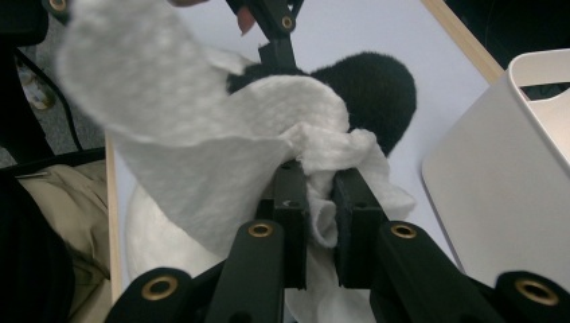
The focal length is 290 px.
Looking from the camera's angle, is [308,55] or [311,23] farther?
[311,23]

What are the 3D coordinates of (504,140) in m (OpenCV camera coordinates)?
(0.166, -0.016, 0.218)

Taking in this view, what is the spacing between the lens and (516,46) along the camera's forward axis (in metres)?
1.332

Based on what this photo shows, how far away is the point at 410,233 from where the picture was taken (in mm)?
67

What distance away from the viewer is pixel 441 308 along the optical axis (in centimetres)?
4.7

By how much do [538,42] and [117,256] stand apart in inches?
66.87

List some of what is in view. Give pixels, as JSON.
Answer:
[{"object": "white wipe", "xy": [202, 141]}]

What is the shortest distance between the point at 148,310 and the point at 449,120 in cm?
41.8

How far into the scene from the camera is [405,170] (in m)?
0.336

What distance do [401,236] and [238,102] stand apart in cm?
5.8

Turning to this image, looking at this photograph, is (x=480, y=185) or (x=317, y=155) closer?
(x=317, y=155)

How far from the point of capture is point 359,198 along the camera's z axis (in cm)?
7.8

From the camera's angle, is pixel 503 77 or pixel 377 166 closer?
pixel 377 166

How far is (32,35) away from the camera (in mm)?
340

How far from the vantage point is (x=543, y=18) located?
3.963 feet

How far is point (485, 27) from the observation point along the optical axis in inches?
55.71

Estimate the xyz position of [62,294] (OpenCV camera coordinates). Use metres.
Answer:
(-0.248, 0.148, 0.323)

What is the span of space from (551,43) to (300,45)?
1384mm
